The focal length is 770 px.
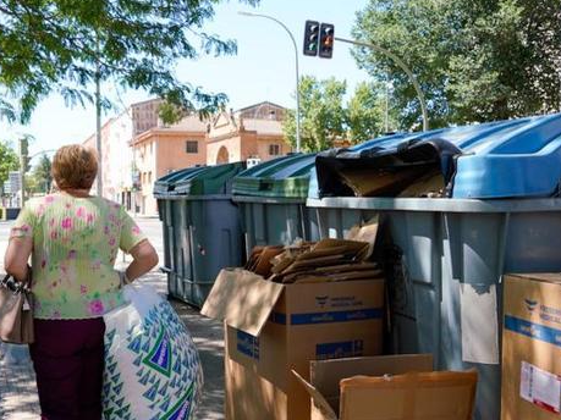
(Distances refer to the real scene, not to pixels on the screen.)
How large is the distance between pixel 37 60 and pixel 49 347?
5.14m

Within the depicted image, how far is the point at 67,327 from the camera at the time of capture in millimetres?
3539

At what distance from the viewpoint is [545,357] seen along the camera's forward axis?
2937mm

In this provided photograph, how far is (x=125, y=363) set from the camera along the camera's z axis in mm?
3609

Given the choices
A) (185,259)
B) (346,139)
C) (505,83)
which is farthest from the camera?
(346,139)

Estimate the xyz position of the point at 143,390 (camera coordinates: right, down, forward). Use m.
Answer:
(-0.66, 0.88, 3.66)

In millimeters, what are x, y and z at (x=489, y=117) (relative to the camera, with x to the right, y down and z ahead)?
(7094, -3128, 26505)

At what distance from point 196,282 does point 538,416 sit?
6.96m

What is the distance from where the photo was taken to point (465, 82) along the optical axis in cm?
2551

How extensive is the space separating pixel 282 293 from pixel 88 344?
3.29 feet

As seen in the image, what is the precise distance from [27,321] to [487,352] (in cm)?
214

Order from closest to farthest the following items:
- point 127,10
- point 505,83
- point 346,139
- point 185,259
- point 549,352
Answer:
1. point 549,352
2. point 127,10
3. point 185,259
4. point 505,83
5. point 346,139

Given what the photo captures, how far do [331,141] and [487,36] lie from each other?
21.0 metres

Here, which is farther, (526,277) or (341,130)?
(341,130)

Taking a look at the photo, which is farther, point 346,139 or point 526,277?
point 346,139

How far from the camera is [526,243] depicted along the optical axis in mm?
3613

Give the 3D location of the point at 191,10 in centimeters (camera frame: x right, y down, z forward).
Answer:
(-93, -208, 800)

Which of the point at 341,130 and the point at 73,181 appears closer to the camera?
the point at 73,181

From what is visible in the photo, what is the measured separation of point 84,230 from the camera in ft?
11.6

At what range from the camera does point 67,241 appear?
3.52 m

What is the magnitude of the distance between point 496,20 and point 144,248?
23.5 m

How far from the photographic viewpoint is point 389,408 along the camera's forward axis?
3384 mm

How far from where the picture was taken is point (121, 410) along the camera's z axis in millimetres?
3664
